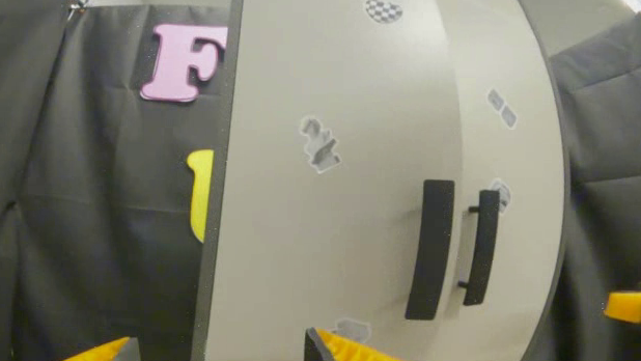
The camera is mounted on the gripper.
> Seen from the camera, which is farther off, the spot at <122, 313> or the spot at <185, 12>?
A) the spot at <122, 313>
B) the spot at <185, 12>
B)
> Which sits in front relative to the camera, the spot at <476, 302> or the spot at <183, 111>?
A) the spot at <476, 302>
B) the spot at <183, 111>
A)
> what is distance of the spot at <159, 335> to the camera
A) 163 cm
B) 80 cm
B)
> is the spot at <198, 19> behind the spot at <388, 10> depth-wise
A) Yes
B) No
A)
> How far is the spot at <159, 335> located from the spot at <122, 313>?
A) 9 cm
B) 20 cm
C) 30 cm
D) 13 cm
D)
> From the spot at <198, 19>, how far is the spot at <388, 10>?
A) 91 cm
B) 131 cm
A)
